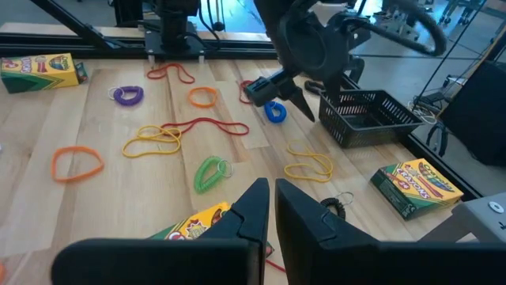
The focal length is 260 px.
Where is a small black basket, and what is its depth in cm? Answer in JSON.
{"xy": [366, 119], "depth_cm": 51.0}
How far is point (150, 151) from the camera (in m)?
0.357
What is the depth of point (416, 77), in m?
2.991
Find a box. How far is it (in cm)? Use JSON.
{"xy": [417, 189], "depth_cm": 34.2}
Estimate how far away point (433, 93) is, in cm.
250.2
